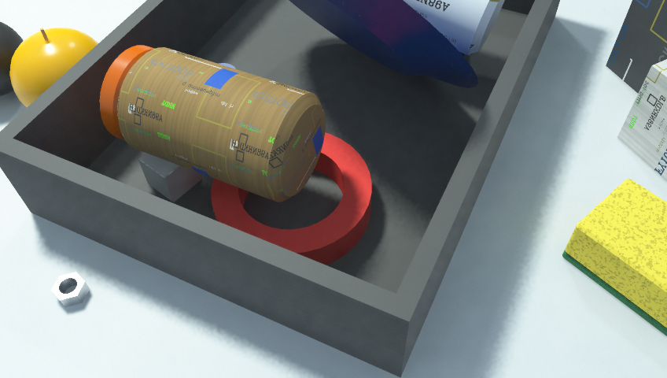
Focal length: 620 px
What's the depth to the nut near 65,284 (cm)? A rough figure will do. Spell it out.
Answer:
forty-two centimetres
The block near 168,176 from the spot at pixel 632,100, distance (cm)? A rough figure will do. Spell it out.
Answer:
thirty-nine centimetres
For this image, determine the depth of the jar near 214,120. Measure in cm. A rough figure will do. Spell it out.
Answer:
thirty-eight centimetres
